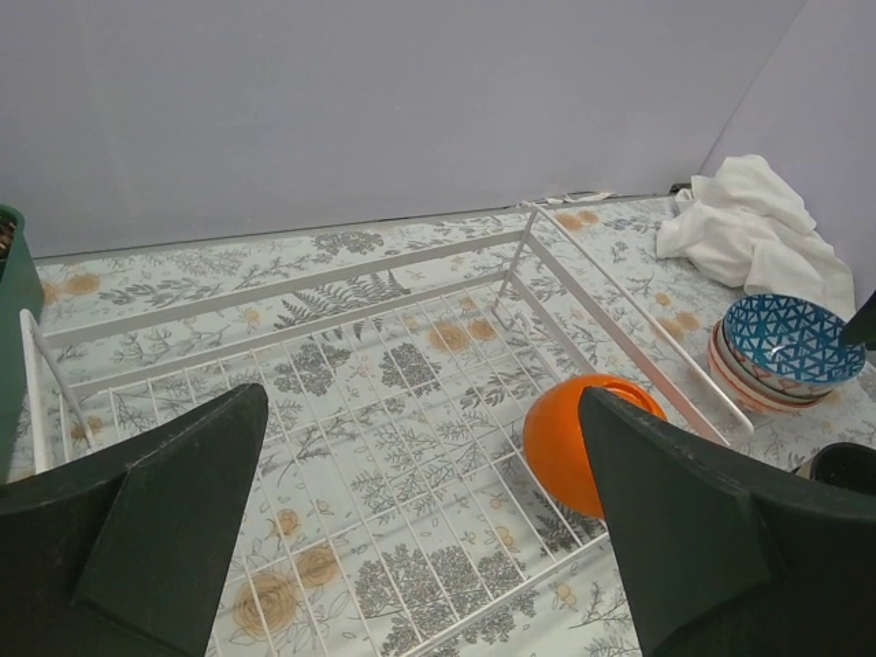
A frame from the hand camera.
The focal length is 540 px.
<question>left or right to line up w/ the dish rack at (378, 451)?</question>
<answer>left</answer>
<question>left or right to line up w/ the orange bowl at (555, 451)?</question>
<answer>right</answer>
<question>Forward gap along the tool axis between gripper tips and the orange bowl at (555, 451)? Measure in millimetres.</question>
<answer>101</answer>
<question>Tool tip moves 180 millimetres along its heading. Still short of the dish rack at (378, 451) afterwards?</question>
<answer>no</answer>
